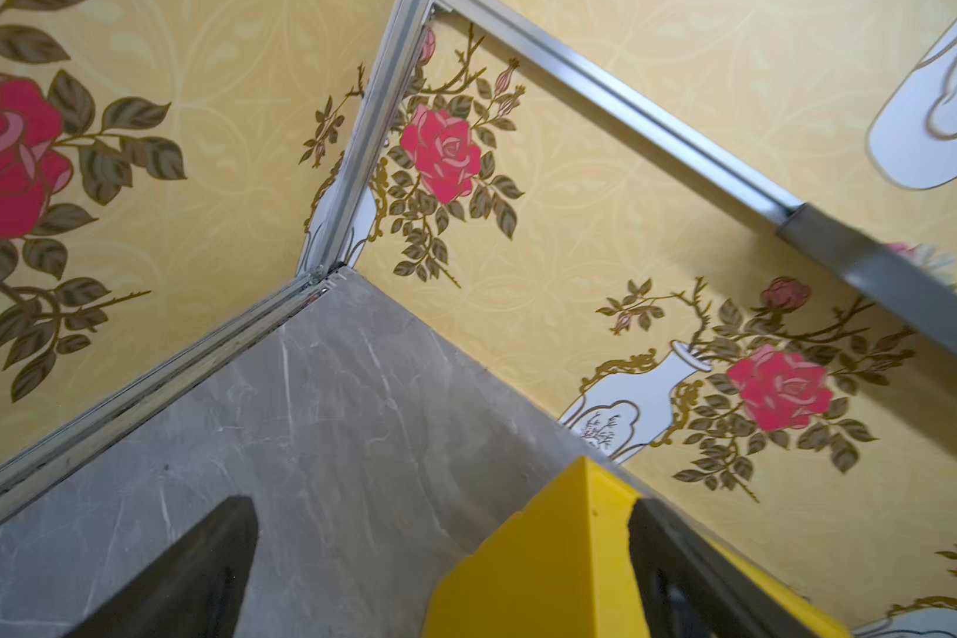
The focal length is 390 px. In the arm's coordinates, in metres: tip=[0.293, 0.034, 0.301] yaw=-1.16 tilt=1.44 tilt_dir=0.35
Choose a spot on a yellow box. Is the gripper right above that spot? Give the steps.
Yellow box: pixel (550, 578)
Going straight down, the gripper lands: below the image
Gap right in the image ≈ 0.125 m
Gap up in the image ≈ 0.047 m
Image right, in the arm's axes = (cos(yaw), sin(yaw)) = (cos(-1.16), sin(-1.16)) = (0.399, -0.917)
Image up, in the arm's axes = (-sin(yaw), cos(yaw)) = (0.917, 0.399)
Move = gap right × image right + gap up × image up = 0.125 × (0.399, -0.917) + 0.047 × (0.917, 0.399) = (0.093, -0.096) m
Target = tip + move = (0.293, 0.034) + (0.093, -0.096) = (0.386, -0.062) m
Distance to move = √(0.093² + (-0.096)²) = 0.134 m
Lined up (within 0.02 m)? 0.134 ≥ 0.02, so no
